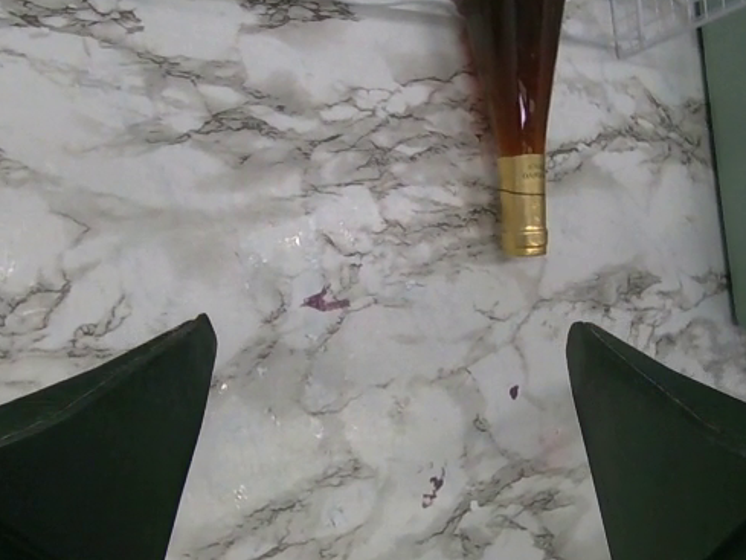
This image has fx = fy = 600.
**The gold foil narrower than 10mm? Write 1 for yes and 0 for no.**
0

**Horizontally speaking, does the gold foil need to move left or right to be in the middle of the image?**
left

